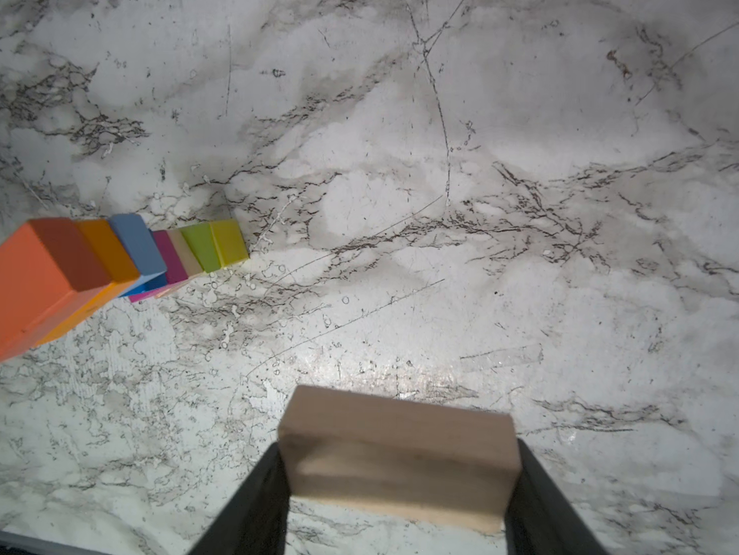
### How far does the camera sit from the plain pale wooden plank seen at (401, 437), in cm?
about 8.2 cm

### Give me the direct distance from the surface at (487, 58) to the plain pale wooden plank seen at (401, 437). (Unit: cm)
about 21.2 cm

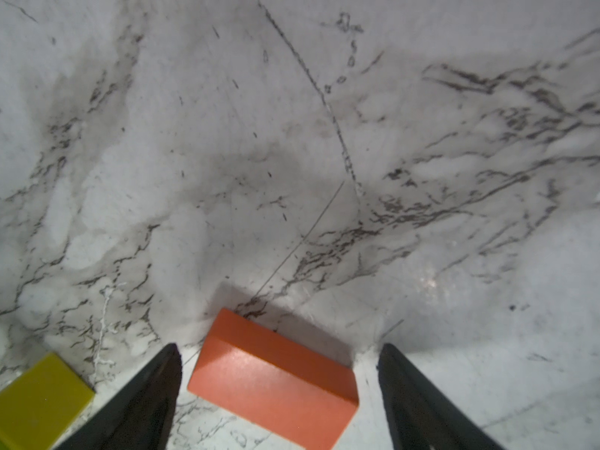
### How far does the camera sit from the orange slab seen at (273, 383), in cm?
about 9.4 cm

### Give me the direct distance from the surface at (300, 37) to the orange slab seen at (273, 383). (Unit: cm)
about 11.1 cm

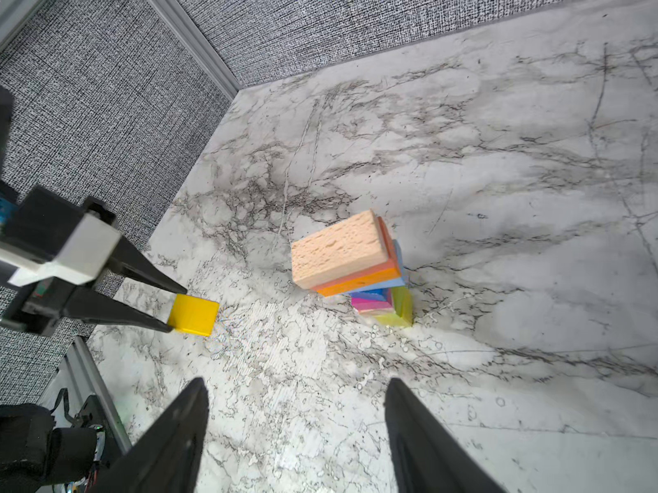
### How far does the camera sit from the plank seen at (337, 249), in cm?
about 17.0 cm

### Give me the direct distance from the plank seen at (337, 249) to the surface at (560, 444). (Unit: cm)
about 19.6 cm

